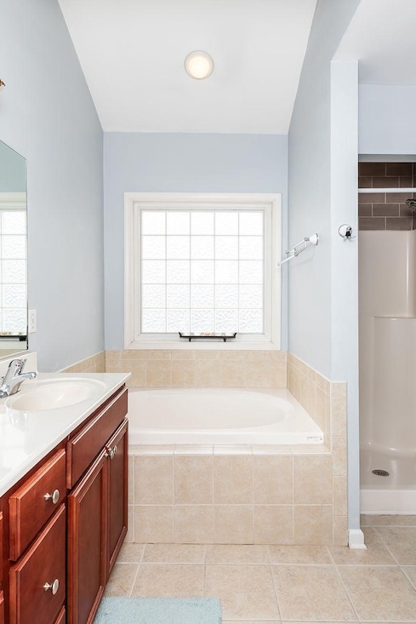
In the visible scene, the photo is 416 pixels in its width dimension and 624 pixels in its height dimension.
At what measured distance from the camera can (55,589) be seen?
3.44 feet

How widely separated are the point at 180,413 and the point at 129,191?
5.62 ft

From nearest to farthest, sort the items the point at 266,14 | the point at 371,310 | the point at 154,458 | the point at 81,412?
the point at 81,412
the point at 154,458
the point at 266,14
the point at 371,310

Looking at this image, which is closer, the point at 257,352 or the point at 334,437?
the point at 334,437

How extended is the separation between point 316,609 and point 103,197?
2.80 meters

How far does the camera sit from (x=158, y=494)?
202 cm

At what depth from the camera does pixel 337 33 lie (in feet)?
6.42

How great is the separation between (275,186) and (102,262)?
4.71ft

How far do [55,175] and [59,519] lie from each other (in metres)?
1.73

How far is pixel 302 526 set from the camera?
2.03 meters

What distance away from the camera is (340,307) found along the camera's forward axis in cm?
207

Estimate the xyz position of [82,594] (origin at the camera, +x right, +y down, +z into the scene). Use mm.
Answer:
(-396, 889, 1252)

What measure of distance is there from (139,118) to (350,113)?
1.55m

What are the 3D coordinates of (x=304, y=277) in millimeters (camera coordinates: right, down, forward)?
(615, -221, 2587)

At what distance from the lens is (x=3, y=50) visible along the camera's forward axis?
166 cm

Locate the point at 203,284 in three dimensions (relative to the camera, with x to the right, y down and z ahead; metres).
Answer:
(-0.04, -0.22, 3.24)

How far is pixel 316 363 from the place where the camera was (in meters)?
2.37

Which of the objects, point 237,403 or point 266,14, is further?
point 237,403

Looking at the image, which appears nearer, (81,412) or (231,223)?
(81,412)

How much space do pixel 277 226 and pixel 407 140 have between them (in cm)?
106

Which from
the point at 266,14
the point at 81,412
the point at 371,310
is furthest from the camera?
the point at 371,310

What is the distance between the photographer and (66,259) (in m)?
2.30

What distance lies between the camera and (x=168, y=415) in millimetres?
2954
